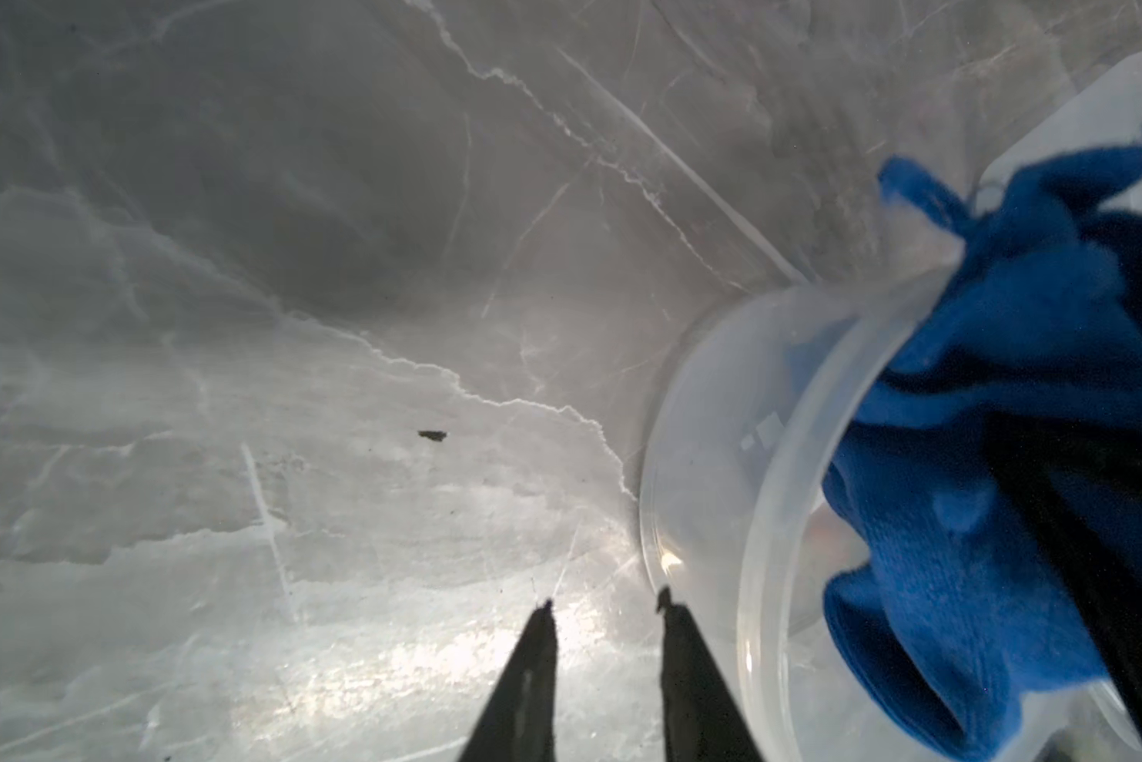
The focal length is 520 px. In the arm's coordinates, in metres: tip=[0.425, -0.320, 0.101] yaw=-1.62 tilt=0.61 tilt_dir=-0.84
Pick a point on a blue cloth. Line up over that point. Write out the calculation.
Blue cloth: pixel (943, 598)
Where the gripper would land: (510, 496)
Gap right in the image ≈ 0.084 m
Gap up in the image ≈ -0.010 m
Image right, in the arm's axes = (cos(yaw), sin(yaw)) = (cos(-1.62), sin(-1.62)) = (-0.049, -0.999)
Image up, in the arm's axes = (-sin(yaw), cos(yaw)) = (0.999, -0.049)
Move = gap right × image right + gap up × image up = 0.084 × (-0.049, -0.999) + (-0.010) × (0.999, -0.049) = (-0.014, -0.083) m
New position = tip + move = (0.425, -0.320) + (-0.014, -0.083) = (0.411, -0.403) m
Length of the move = √((-0.014)² + (-0.083)²) = 0.084 m
Lined up already (within 0.02 m)? 0.084 ≥ 0.02, so no
